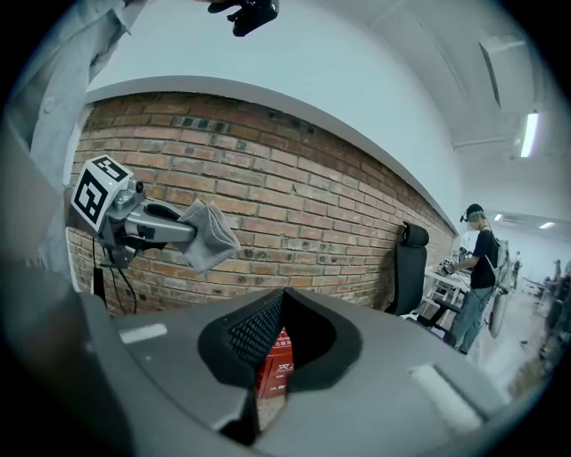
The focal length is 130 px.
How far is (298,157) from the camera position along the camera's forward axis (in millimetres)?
545

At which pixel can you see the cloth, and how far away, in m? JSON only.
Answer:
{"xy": [207, 234], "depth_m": 0.193}

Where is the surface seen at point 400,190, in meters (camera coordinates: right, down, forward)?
(0.846, -0.252, 0.808)

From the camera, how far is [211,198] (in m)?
0.46

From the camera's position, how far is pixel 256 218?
1.719 feet

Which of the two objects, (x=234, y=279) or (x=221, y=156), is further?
(x=234, y=279)

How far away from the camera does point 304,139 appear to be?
54.2 centimetres

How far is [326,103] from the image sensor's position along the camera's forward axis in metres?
0.39

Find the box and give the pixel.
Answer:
[275,361]

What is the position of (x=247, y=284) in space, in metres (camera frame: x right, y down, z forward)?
(-0.167, 0.258, 0.539)

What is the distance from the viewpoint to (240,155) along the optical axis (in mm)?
471

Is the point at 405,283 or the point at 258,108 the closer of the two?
the point at 258,108

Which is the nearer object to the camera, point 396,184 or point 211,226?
point 211,226

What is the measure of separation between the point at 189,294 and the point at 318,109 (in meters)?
0.89

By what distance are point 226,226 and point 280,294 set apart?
15.2 centimetres

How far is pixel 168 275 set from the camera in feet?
1.40

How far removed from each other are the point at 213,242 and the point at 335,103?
0.62 m

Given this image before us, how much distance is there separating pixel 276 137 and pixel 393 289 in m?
1.47

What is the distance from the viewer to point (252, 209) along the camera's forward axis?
0.51m
